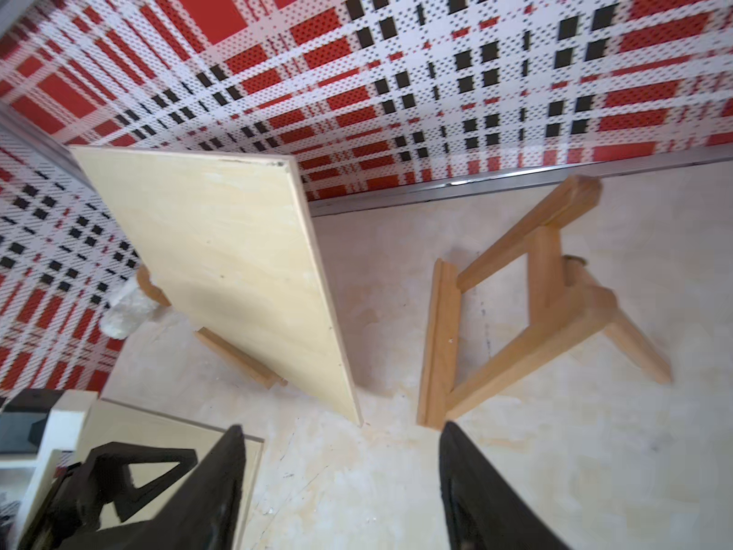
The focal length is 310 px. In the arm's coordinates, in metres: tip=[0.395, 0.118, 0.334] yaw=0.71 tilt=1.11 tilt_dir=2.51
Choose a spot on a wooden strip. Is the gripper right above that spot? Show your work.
Wooden strip: at (578, 316)
Spot straight below the gripper: (459, 482)
Error right in the image ≈ 0.096 m
Error up in the image ≈ 0.058 m
Image right, in the arm's axes = (cos(yaw), sin(yaw)) = (cos(0.71), sin(0.71)) = (0.758, 0.652)
Image up, in the arm's axes = (-sin(yaw), cos(yaw)) = (-0.652, 0.758)
Move = error right × image right + error up × image up = 0.096 × (0.758, 0.652) + 0.058 × (-0.652, 0.758) = (0.035, 0.107) m
Target = tip + move = (0.395, 0.118) + (0.035, 0.107) = (0.430, 0.225) m
Distance to move = √(0.035² + 0.107²) = 0.113 m
Lined up (within 0.02 m)? 0.113 ≥ 0.02, so no
